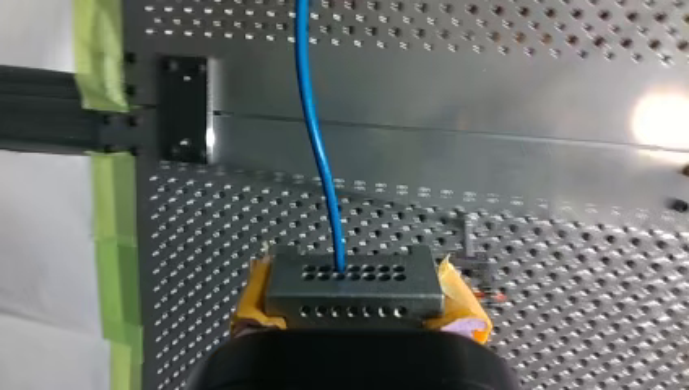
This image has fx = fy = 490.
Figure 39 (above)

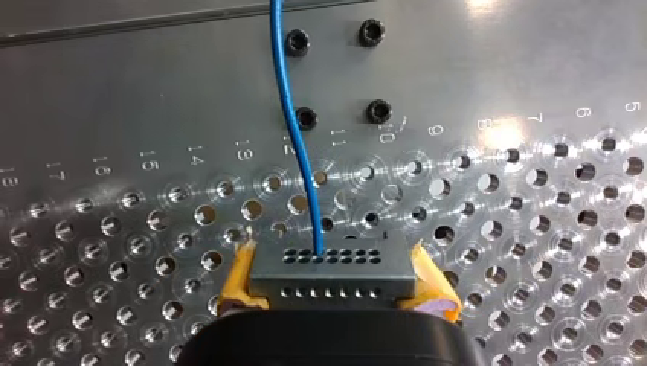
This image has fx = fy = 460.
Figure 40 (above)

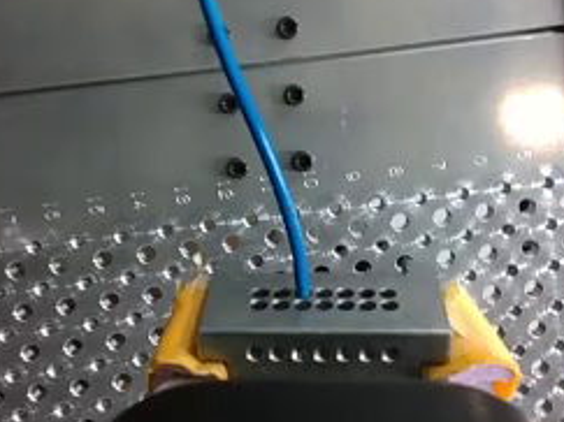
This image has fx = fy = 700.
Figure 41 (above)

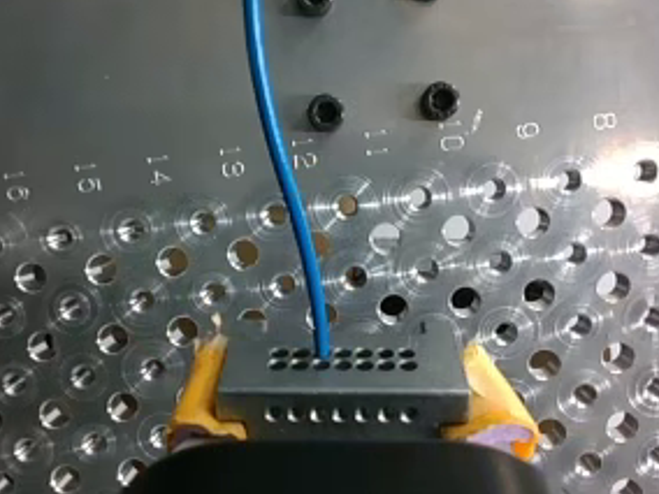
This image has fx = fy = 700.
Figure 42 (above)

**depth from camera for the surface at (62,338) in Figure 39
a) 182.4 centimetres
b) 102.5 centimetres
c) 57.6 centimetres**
c

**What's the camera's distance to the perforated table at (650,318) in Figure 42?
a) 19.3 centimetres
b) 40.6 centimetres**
a

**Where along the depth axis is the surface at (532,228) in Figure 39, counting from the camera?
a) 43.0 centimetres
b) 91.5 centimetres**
a

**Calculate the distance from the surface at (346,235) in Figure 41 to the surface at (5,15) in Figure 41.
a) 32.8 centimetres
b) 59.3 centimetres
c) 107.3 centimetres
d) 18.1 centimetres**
d

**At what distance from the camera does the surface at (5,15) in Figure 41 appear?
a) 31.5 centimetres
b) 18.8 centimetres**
a

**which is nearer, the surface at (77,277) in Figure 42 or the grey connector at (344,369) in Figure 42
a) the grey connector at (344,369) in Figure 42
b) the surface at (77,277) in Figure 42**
a

